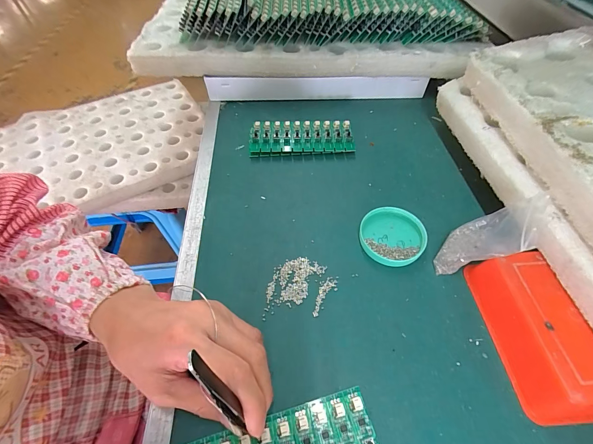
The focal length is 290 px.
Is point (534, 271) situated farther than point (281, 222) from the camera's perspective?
No

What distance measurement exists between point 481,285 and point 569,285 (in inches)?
2.38

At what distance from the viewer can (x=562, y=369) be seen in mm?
203

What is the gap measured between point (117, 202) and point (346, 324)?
1.829 ft

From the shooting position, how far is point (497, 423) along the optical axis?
0.718 feet

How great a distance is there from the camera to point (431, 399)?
0.749 feet

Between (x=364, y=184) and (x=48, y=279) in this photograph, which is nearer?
(x=48, y=279)

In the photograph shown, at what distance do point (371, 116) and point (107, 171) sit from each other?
54.2cm

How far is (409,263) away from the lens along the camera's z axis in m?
0.296

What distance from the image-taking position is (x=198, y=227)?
1.070 feet

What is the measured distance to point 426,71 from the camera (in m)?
0.430

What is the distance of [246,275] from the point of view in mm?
294

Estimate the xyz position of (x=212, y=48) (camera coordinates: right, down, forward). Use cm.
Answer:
(-12.2, -25.2, 42.2)

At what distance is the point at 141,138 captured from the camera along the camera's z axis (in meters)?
0.679

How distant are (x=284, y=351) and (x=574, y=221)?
257 mm

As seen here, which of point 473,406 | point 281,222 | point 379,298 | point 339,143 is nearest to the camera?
point 473,406

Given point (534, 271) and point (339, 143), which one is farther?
point (339, 143)

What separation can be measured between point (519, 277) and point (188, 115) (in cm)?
73.5

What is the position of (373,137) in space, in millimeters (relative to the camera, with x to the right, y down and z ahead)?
(109, -121, 415)

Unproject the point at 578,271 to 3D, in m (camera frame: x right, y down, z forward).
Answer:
(0.213, 0.038, 0.220)

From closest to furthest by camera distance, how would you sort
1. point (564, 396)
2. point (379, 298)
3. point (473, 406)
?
point (564, 396) < point (473, 406) < point (379, 298)

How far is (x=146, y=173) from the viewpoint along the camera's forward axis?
62.1cm

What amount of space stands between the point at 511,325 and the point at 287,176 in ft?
0.893
